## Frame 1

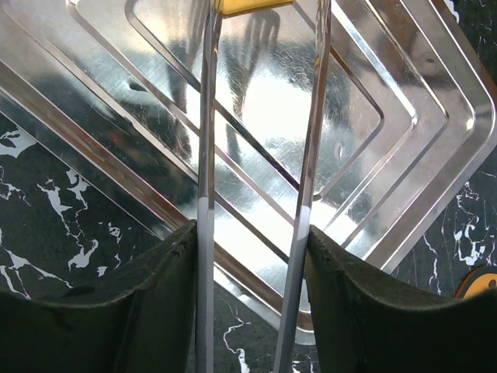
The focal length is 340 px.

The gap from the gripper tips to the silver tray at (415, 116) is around 18.6 centimeters.
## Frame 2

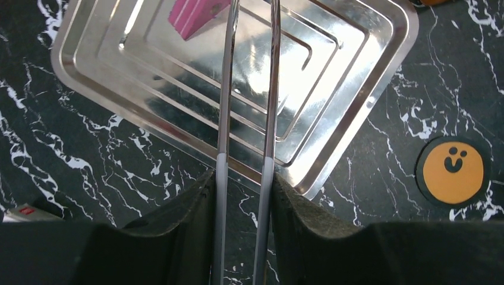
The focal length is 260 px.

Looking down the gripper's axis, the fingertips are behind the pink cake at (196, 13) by 20.8 centimeters.
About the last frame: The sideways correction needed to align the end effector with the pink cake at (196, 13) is 5.4 centimeters to the left.
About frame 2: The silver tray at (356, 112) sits 19.2 centimeters from the gripper's fingertips.
